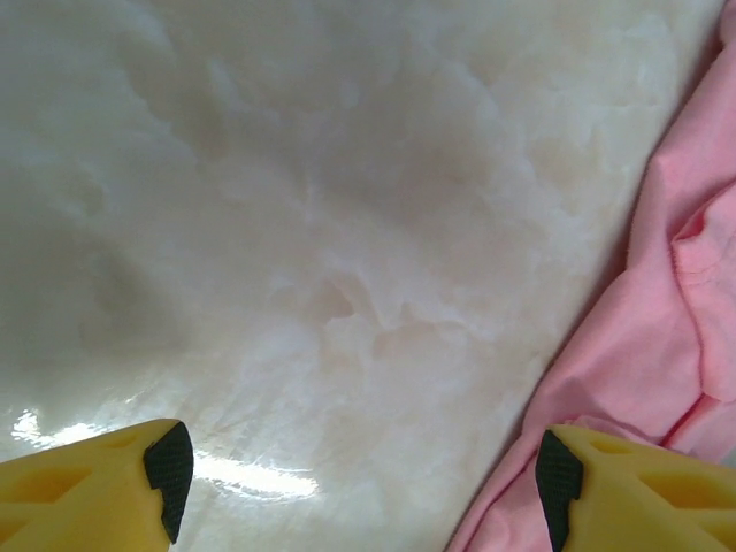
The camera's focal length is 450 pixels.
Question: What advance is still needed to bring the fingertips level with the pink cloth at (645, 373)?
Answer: 86 millimetres

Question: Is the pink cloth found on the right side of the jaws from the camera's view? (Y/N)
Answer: Y

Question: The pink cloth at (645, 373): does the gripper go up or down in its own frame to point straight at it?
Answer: down

